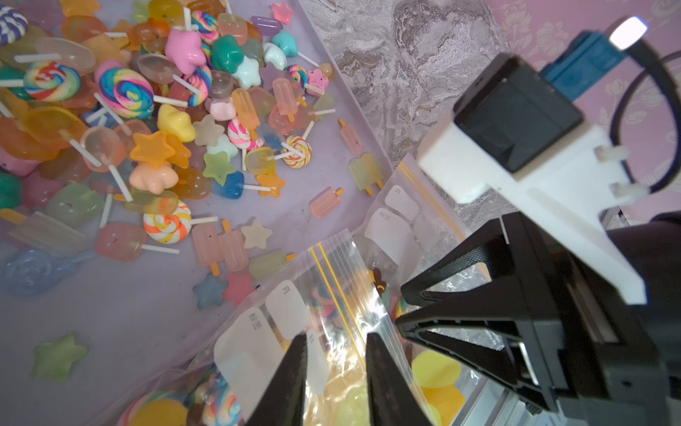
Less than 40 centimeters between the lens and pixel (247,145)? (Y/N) Y
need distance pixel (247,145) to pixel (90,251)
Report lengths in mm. 113 millimeters
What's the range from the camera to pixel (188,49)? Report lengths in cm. 14.7 centimeters
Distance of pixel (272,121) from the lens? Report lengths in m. 0.190 meters
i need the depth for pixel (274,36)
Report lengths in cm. 21.1 centimeters
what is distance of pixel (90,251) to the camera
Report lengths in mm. 142 millimeters
